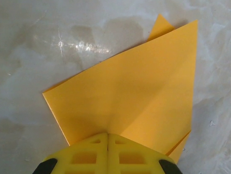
> you're the gripper. is the paper at [134, 88] less than 4.9 cm from your fingertips?
(A) Yes
(B) No
A
